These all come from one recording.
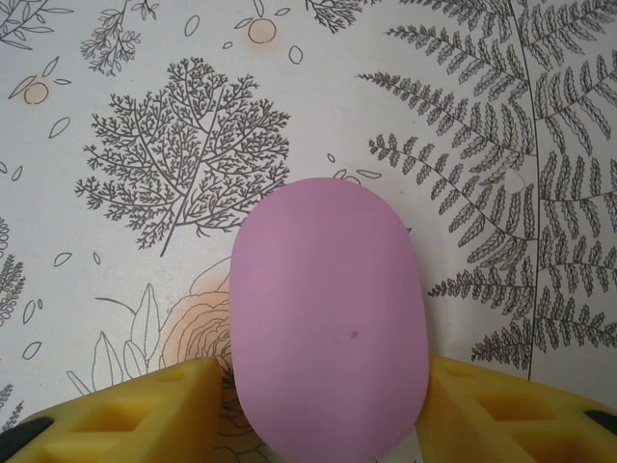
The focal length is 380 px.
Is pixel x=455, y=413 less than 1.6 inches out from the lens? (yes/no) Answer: No.
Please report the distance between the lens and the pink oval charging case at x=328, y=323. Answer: 2.9 inches.
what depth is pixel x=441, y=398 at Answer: 2.9 inches.
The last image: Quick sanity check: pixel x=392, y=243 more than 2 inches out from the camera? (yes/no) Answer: Yes.
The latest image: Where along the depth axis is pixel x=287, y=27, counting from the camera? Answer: 4.7 inches.
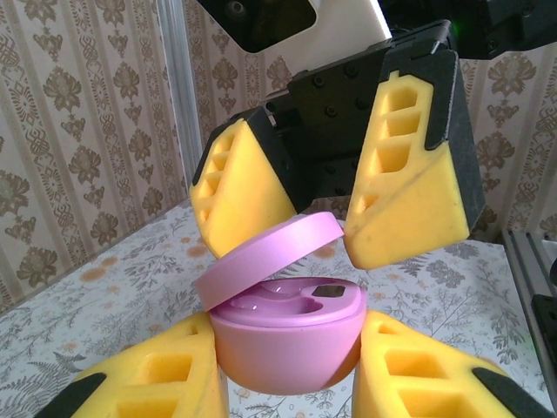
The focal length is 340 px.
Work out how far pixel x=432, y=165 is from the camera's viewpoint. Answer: 3.6 inches.
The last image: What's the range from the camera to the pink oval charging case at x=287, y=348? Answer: 2.7 inches.
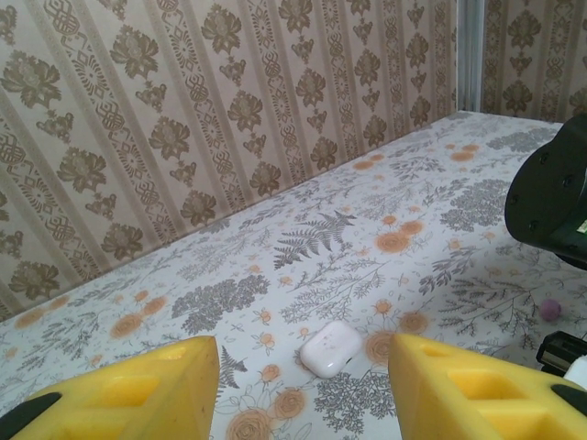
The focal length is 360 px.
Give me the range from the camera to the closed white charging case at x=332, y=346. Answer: 13.3 inches.
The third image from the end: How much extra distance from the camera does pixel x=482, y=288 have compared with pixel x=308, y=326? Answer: 1.1 inches.
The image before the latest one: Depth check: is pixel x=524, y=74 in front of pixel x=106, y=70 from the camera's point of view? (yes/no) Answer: Yes.
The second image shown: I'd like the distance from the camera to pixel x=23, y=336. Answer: 18.1 inches.
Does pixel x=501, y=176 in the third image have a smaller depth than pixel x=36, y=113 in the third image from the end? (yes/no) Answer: No.
